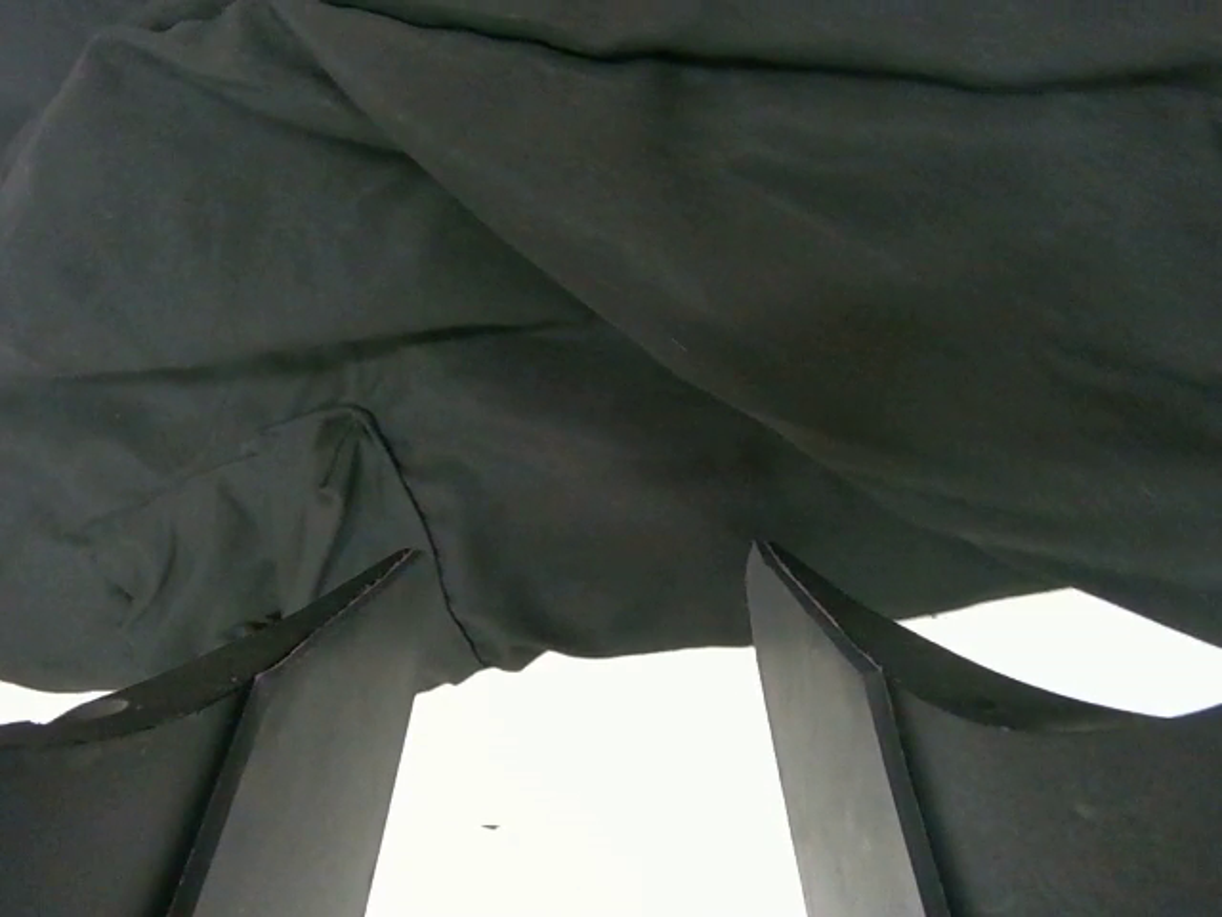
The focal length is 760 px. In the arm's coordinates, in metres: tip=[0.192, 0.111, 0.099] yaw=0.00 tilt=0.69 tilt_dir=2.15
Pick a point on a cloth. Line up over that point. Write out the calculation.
Cloth: pixel (340, 297)
Where the gripper would land: (673, 483)
Offset right in the picture ≈ -0.091 m
Offset up in the picture ≈ 0.045 m
Picture right, in the arm's axes = (cos(yaw), sin(yaw)) = (cos(0.00), sin(0.00)) = (1.000, 0.000)
Picture up, in the arm's axes = (-sin(yaw), cos(yaw)) = (0.000, 1.000)
Move = offset right × picture right + offset up × picture up = -0.091 × (1.000, 0.000) + 0.045 × (0.000, 1.000) = (-0.091, 0.045) m
Goal = tip + move = (0.192, 0.111) + (-0.091, 0.045) = (0.101, 0.156) m
Distance to move = √((-0.091)² + 0.045²) = 0.102 m
Lined up before moving (within 0.02 m)? 0.102 ≥ 0.02, so no
